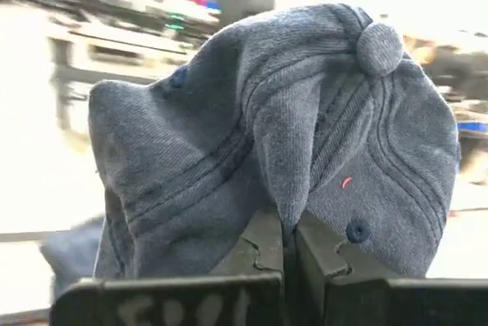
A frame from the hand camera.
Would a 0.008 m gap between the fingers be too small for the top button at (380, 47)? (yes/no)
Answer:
Yes
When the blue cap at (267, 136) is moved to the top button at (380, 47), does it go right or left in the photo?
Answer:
Right
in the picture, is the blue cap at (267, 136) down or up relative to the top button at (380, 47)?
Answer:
Down
